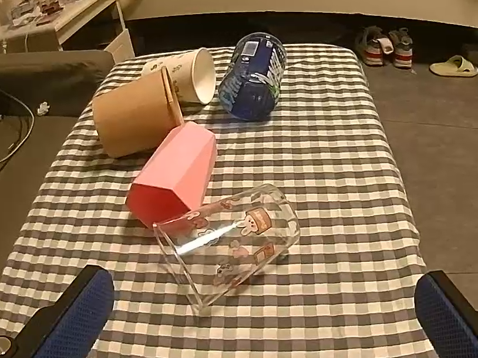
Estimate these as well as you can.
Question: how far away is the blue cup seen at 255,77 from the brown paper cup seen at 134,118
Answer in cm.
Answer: My estimate is 13.7 cm.

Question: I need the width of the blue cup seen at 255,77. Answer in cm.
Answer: The blue cup seen at 255,77: about 6.5 cm.

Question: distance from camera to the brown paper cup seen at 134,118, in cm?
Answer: About 34.4 cm from the camera.

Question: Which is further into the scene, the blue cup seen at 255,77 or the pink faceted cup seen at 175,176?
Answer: The blue cup is further away.

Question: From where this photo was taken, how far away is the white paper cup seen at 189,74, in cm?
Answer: It's roughly 40.7 cm from the lens.

